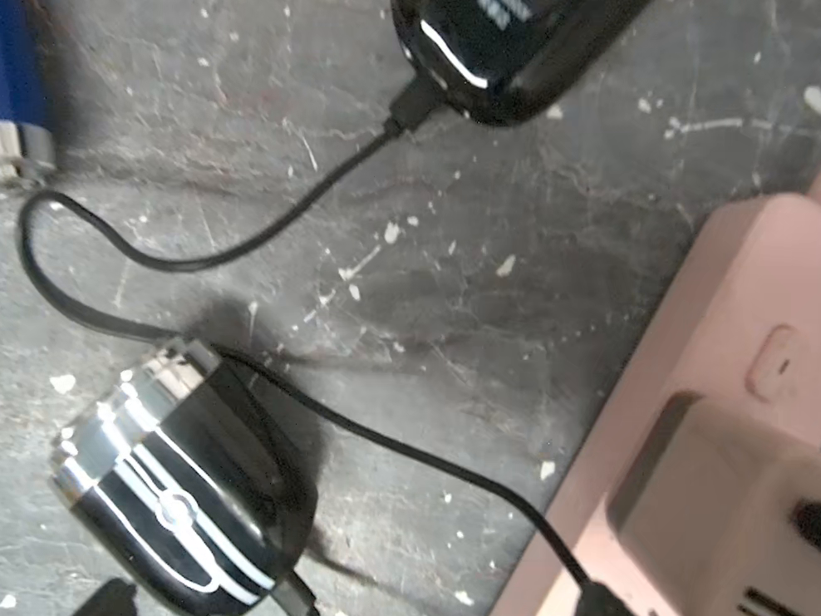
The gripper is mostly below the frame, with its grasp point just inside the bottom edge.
Would the jaws have to travel up or down in the wrist-cam image to be aimed directly at the pink power strip? up
How far do I need to slide sideways to line up with the pink power strip? right 11.0 cm
After a 4 cm push forward along its pointing axis, is the end effector still shy of the pink power strip? yep
